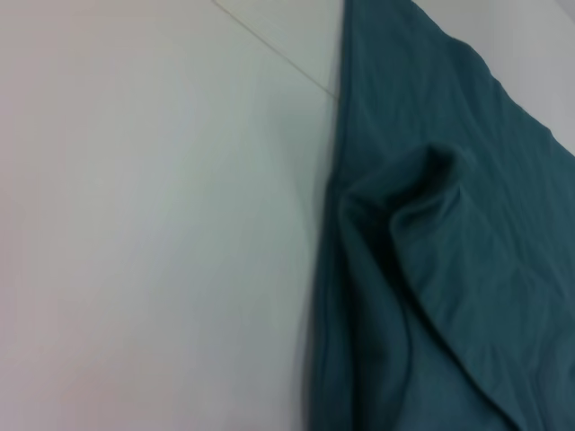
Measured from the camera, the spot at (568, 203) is 0.489m away.
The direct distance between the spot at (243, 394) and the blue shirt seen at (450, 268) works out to 0.111m.
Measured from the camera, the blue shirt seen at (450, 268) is 0.248m away.
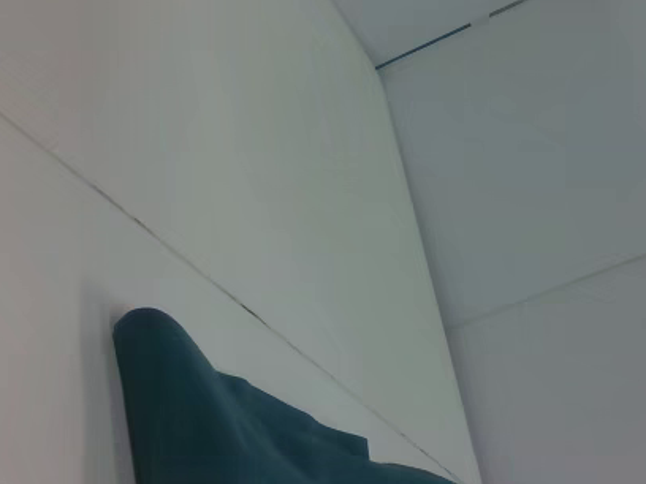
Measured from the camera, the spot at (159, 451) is 0.393m away.
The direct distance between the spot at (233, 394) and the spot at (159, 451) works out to 0.098m.
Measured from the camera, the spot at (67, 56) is 0.481m away.
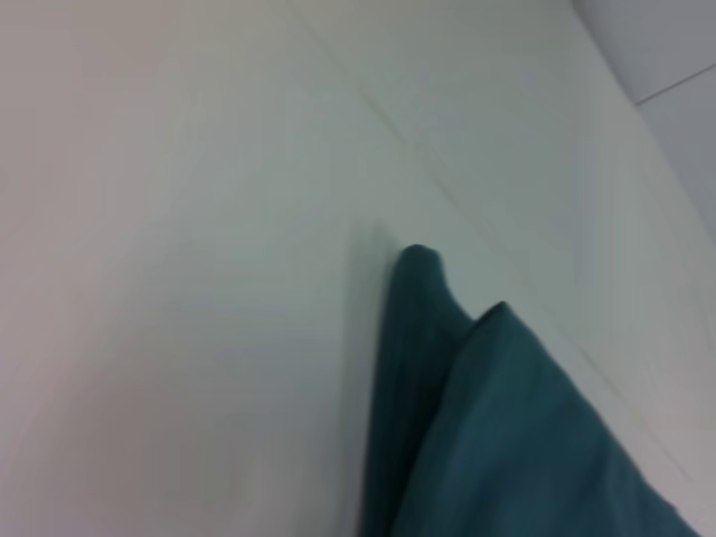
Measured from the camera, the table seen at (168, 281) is 0.181m away.
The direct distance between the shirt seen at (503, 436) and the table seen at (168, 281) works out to 0.135m.
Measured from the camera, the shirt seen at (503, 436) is 0.246m away.
